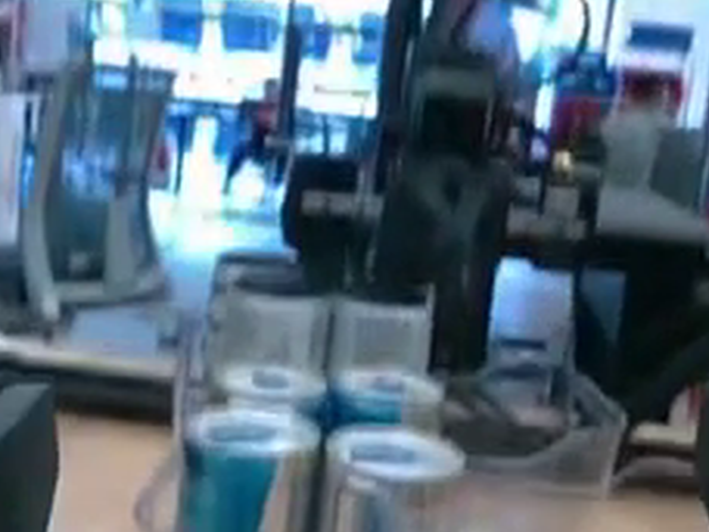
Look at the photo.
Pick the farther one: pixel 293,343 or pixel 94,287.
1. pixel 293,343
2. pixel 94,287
2
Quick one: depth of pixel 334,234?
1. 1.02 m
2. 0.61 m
2
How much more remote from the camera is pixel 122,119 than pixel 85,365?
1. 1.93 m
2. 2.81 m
2
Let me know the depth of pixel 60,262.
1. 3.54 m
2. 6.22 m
1
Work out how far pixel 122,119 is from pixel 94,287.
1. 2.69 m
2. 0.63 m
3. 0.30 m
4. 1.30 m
2
